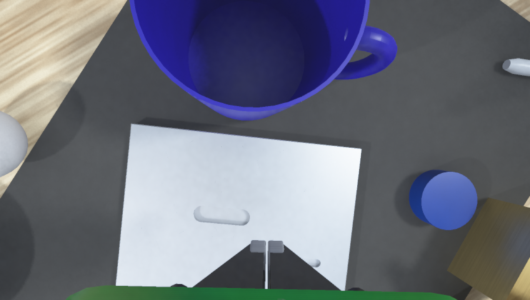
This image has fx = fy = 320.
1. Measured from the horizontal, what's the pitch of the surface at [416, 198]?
90 degrees
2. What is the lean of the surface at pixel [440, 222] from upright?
90 degrees
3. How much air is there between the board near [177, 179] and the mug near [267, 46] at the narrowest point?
1 centimetre
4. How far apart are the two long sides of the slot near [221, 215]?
1 centimetre
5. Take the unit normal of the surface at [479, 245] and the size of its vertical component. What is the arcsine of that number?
0 degrees
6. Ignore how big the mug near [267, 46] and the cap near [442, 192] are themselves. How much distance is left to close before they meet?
9 centimetres
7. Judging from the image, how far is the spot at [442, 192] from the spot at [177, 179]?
17 centimetres
